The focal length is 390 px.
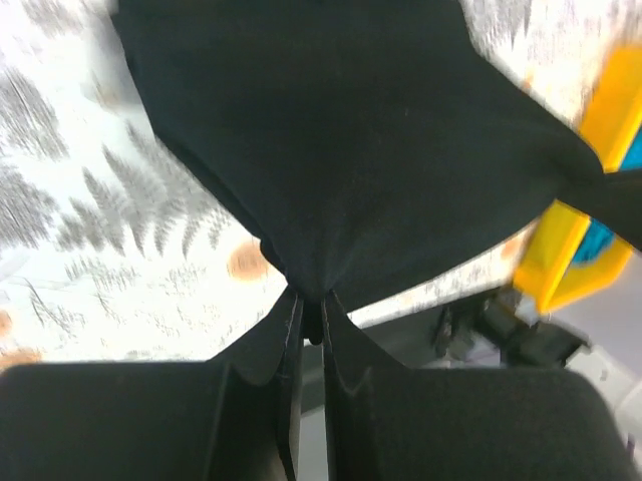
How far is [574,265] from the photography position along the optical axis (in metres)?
0.653

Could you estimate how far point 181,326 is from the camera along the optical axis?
0.323 m

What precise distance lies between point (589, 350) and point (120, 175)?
22.46 inches

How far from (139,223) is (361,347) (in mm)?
221

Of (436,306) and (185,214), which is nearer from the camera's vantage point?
(185,214)

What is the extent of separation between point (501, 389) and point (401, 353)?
0.535 meters

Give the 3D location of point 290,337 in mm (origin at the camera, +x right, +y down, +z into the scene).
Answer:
(-6, 23, 99)

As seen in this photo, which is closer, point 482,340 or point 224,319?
point 224,319

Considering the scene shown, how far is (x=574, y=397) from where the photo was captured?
31 millimetres

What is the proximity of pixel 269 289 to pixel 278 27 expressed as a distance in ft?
0.695

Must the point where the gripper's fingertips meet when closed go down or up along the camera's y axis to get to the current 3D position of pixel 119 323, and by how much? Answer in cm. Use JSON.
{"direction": "down", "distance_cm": 4.1}

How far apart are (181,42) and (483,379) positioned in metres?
0.232

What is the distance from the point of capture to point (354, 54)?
0.745 feet

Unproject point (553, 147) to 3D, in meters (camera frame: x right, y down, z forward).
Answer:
(0.137, -0.055, 0.222)

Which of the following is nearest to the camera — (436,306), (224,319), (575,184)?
(575,184)

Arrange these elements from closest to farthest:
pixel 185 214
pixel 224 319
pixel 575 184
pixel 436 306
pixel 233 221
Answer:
pixel 575 184
pixel 185 214
pixel 233 221
pixel 224 319
pixel 436 306

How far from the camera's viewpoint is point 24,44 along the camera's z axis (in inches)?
7.49

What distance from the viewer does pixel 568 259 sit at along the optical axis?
21.26 inches

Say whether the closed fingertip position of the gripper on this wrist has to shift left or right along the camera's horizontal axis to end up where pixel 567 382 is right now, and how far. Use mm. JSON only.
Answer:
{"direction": "right", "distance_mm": 22}

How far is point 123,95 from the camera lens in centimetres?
22.2

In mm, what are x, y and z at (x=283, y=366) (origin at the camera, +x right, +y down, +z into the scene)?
(-6, 26, 84)

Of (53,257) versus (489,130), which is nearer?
(489,130)

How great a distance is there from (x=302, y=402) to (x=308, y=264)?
0.380m

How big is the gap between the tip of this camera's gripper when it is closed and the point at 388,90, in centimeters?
14.3

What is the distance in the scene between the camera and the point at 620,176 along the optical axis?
0.233m

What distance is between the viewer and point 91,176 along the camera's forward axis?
9.22 inches

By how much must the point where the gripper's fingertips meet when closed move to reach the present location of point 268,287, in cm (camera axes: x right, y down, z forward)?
(-3.9, 2.0, 20.3)
